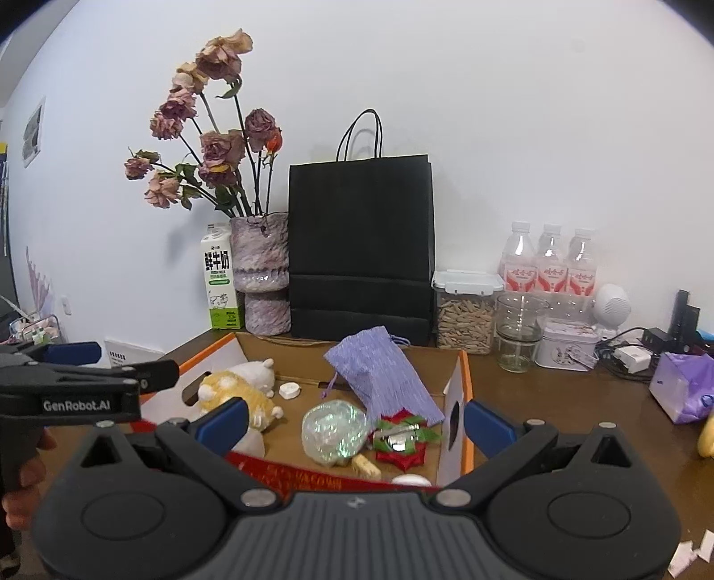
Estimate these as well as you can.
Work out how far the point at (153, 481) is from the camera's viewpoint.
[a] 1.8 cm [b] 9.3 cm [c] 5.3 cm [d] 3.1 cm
[c] 5.3 cm
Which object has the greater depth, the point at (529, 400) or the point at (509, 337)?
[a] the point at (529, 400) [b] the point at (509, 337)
[b] the point at (509, 337)
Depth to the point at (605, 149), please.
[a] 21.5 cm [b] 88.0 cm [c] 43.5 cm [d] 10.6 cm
[c] 43.5 cm
